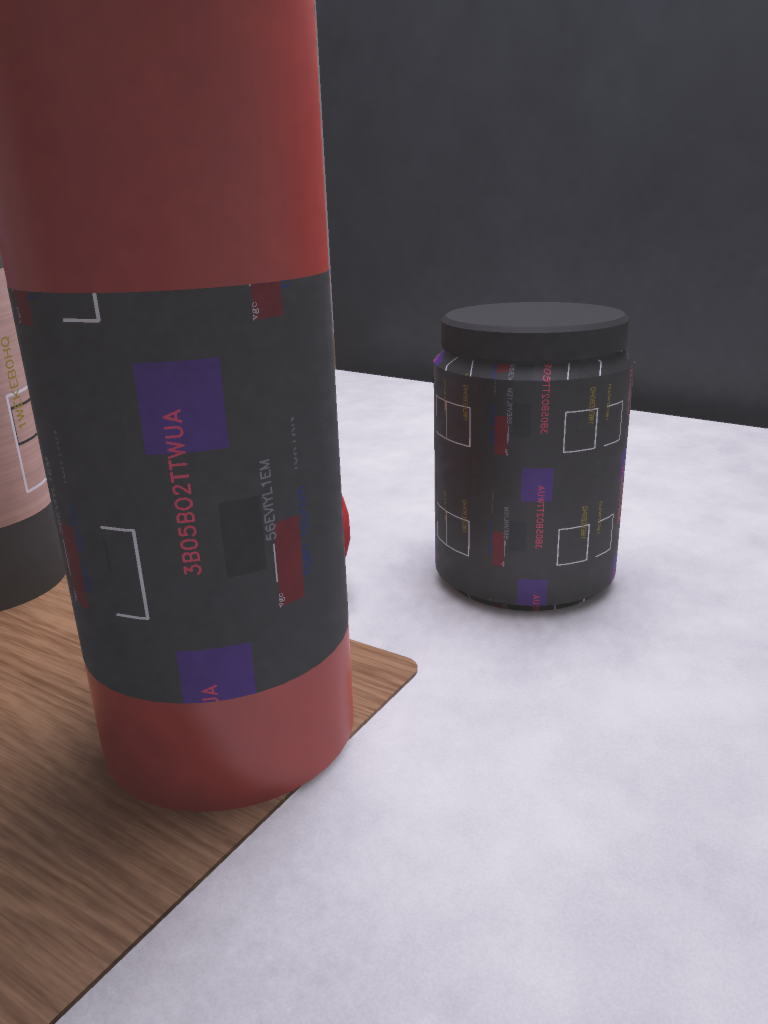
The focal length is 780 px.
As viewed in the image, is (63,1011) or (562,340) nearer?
(63,1011)

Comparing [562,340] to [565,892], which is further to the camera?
[562,340]

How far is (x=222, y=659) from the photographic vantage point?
0.222 metres

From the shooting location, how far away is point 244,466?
205 millimetres

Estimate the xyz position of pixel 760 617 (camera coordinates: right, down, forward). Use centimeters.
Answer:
(16.4, 4.6, 34.2)

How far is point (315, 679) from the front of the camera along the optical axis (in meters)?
0.243

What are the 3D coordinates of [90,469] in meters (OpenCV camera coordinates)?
(-0.076, -0.011, 0.203)

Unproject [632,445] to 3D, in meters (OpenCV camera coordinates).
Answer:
(0.183, -0.049, 0.576)

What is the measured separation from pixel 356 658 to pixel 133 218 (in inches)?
7.67

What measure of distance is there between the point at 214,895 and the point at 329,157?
77.7 cm

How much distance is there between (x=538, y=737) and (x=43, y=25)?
244 millimetres

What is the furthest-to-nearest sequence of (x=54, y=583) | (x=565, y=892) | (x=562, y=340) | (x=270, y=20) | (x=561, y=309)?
(x=54, y=583)
(x=561, y=309)
(x=562, y=340)
(x=565, y=892)
(x=270, y=20)

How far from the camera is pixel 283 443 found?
21.0 cm

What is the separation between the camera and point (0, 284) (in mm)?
340

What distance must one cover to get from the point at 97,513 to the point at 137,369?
43 mm

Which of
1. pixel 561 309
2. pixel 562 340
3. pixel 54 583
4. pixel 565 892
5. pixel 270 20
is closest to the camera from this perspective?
pixel 270 20

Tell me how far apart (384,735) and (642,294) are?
1.713 ft

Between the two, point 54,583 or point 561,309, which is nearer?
point 561,309

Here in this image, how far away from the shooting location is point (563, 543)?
0.335m

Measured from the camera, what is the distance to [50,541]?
1.256 ft

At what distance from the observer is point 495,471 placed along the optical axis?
32.7 cm

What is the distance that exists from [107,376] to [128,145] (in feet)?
0.172

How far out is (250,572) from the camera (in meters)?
0.216
